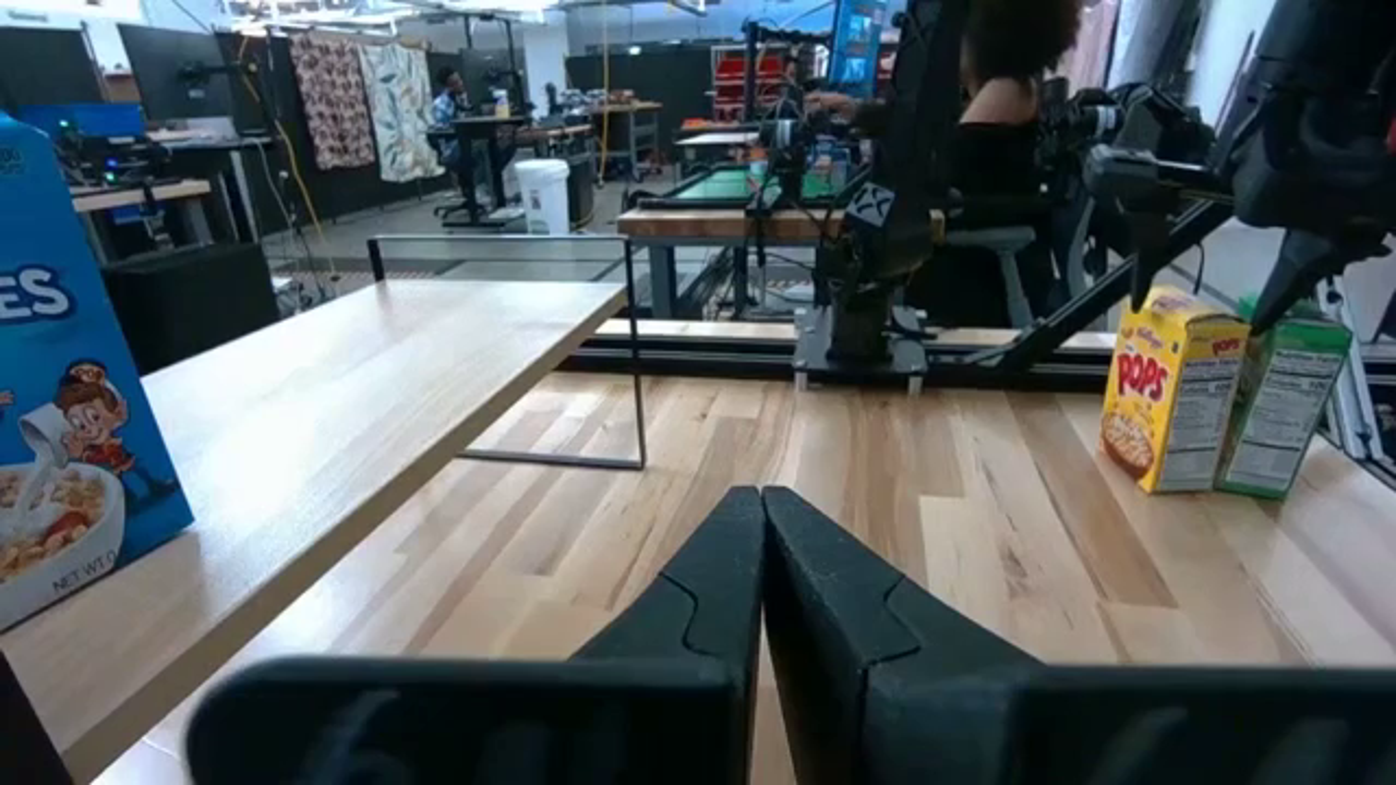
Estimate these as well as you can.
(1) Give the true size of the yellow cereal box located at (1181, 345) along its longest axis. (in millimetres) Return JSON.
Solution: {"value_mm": 134}
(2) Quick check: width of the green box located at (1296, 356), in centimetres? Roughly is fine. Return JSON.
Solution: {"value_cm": 5}
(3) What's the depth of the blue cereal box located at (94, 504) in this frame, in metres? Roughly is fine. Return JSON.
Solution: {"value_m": 0.20}
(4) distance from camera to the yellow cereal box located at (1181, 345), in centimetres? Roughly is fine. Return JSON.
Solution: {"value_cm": 45}
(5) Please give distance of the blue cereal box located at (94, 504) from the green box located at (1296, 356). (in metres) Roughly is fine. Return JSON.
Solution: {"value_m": 0.60}
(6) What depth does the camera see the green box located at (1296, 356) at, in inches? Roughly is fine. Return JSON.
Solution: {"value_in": 17}
